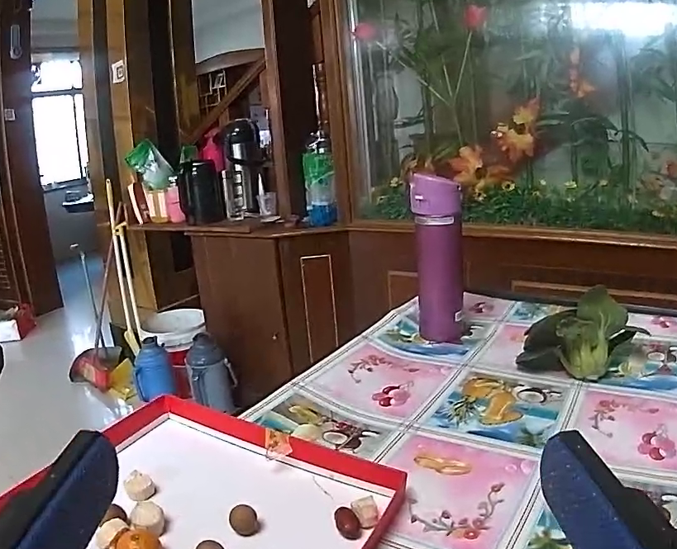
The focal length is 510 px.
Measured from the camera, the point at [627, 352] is 581 millimetres away.
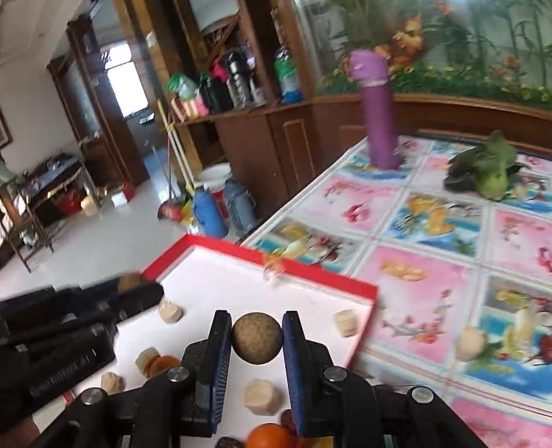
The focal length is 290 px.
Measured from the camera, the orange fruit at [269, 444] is 150 millimetres away.
